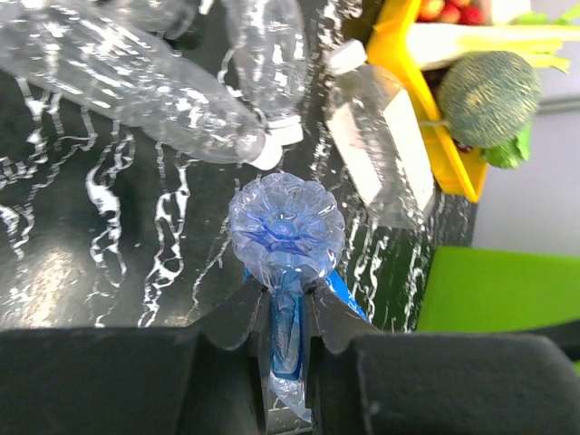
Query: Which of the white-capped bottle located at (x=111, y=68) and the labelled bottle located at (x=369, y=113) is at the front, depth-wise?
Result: The white-capped bottle
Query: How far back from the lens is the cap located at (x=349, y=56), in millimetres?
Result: 360 millimetres
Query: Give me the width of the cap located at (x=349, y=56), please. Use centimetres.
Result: 2.6 centimetres
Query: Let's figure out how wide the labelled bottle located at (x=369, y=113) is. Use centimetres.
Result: 9.3 centimetres
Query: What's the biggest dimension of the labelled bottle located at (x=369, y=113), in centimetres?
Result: 23.1 centimetres
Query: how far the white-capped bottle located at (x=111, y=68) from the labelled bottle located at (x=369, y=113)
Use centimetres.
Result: 25.5 centimetres
